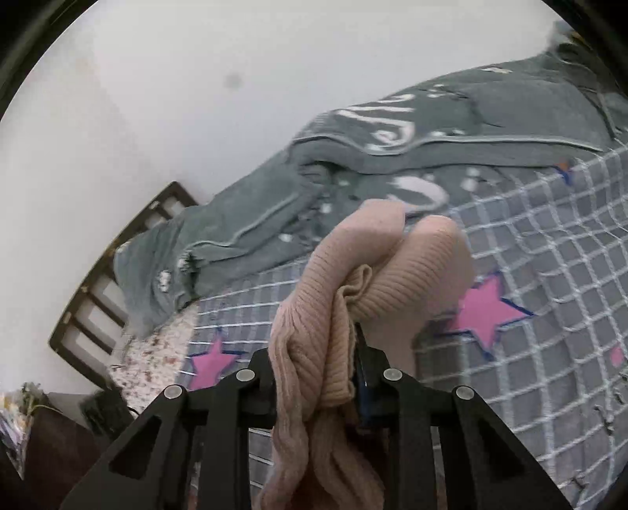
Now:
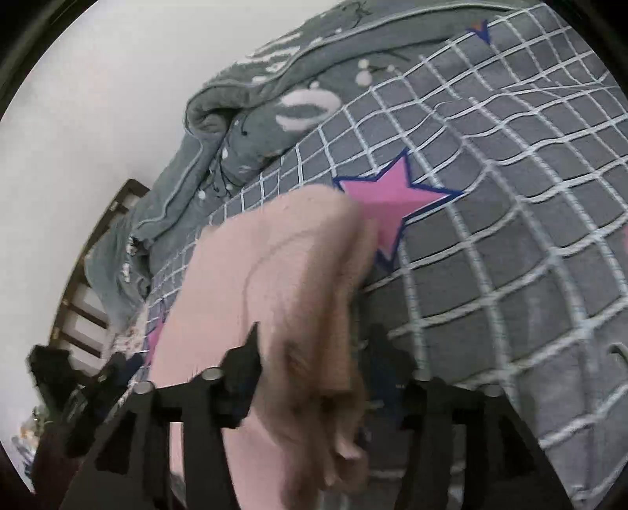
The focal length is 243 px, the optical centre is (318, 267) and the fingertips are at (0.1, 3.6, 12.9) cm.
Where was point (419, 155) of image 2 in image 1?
[508, 275]
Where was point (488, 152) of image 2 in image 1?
[553, 289]
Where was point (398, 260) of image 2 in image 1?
[492, 354]
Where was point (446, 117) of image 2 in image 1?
[529, 249]
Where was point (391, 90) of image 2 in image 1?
[493, 207]
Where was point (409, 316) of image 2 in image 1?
[500, 391]
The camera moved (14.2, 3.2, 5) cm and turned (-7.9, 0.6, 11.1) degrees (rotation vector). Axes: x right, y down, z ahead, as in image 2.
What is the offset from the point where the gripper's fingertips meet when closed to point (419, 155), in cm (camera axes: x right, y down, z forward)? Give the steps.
Same point in image 1: (508, 275)
Lens distortion: too large to triangulate
Depth ≈ 18.3 cm
Right of the camera ≈ 8.9 cm
Down from the camera ≈ -9.8 cm
From the fingertips = (right, down, depth) - fingertips = (8.9, -9.8, 18.3) - (0.1, 3.6, 12.9) = (8.8, -13.4, 5.4) cm
Between the fingers? no
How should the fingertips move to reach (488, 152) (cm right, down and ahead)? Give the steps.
Same point in image 1: (553, 289)
Lens distortion: too large to triangulate
Depth ≈ 12.6 cm
Right of the camera ≈ 12.1 cm
Down from the camera ≈ -8.2 cm
From the fingertips = (right, down, depth) - fingertips = (12.1, -8.2, 12.6) - (0.1, 3.6, 12.9) = (12.0, -11.8, -0.3) cm
Between the fingers? no
